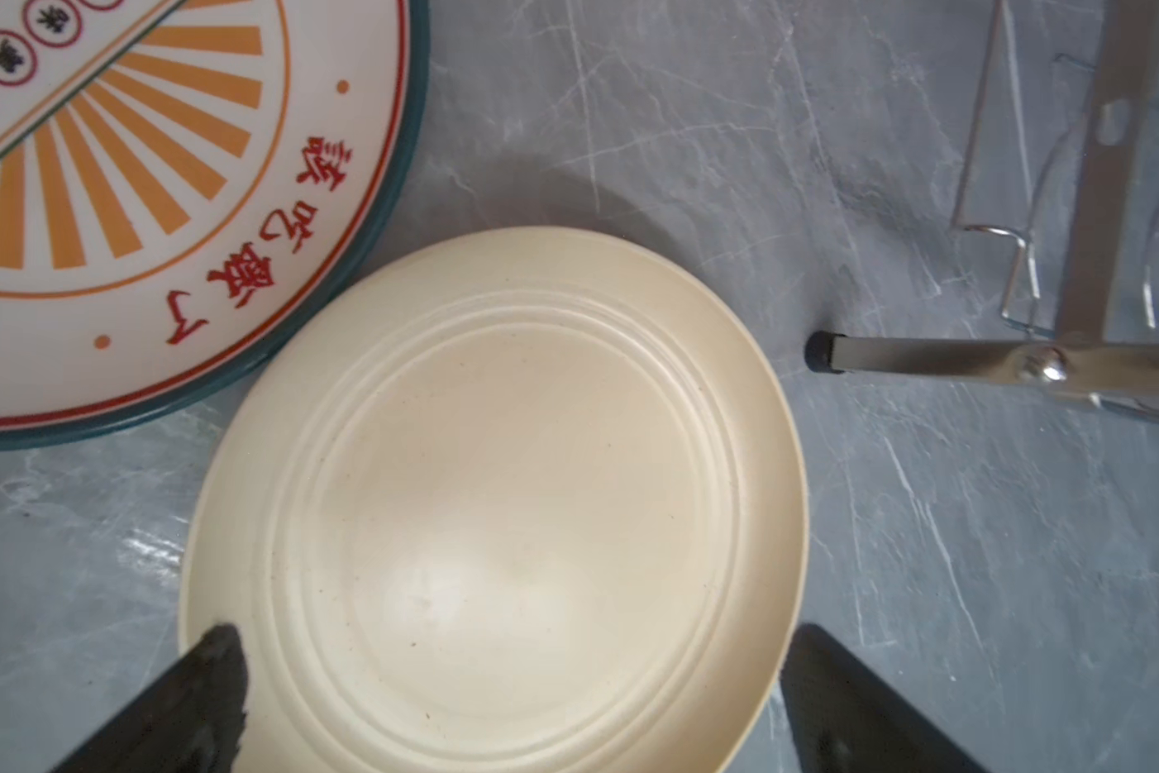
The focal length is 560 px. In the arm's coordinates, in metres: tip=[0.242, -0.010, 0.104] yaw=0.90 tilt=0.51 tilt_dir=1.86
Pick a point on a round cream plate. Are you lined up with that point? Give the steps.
Round cream plate: at (519, 508)
Where the gripper would land: (426, 491)
Gap right in the picture ≈ 0.032 m
Gap up in the picture ≈ -0.009 m
Picture right, in the arm's axes = (cos(yaw), sin(yaw)) = (cos(0.90), sin(0.90)) = (0.622, 0.783)
Picture up, in the arm's axes = (-sin(yaw), cos(yaw)) = (-0.783, 0.622)
Move = gap right × picture right + gap up × picture up = 0.032 × (0.622, 0.783) + (-0.009) × (-0.783, 0.622) = (0.027, 0.019) m
Goal = tip + move = (0.242, -0.010) + (0.027, 0.019) = (0.269, 0.009) m
Length of the move = √(0.027² + 0.019²) = 0.033 m
Lined up (within 0.02 m)? 0.033 ≥ 0.02, so no
